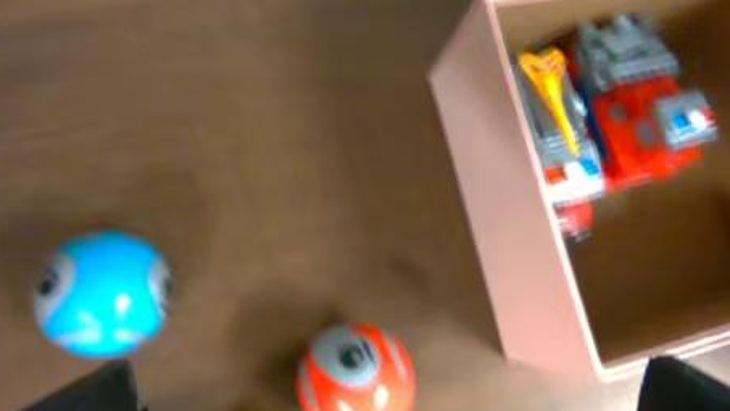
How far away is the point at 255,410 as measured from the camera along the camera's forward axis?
11.74 inches

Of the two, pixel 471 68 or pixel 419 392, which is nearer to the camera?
pixel 471 68

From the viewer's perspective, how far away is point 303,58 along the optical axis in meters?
0.347

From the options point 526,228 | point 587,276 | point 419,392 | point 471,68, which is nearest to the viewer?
point 526,228

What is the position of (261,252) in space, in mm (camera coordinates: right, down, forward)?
(-61, 28, 318)

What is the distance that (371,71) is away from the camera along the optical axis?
0.351m

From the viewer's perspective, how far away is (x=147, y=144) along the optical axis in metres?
0.323

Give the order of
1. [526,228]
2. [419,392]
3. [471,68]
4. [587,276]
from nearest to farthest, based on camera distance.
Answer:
[526,228] → [471,68] → [419,392] → [587,276]

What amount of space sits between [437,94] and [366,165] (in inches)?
2.68

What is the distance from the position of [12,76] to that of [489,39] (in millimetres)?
280

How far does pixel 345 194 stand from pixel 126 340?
0.145 metres

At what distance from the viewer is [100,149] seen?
0.319 m

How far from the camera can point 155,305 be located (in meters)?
0.262

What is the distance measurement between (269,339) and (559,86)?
0.713ft

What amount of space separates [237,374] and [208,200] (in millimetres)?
103

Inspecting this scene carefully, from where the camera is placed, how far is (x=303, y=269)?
31.8 centimetres

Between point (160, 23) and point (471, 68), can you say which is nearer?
point (471, 68)

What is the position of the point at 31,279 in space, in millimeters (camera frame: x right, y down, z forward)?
(-184, 41, 299)

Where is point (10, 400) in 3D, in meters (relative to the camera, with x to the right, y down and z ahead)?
(-0.187, 0.103, 0.286)

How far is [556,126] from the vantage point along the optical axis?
0.272 m

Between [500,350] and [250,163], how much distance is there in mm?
193

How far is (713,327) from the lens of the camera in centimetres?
23.5

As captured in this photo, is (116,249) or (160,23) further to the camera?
(160,23)
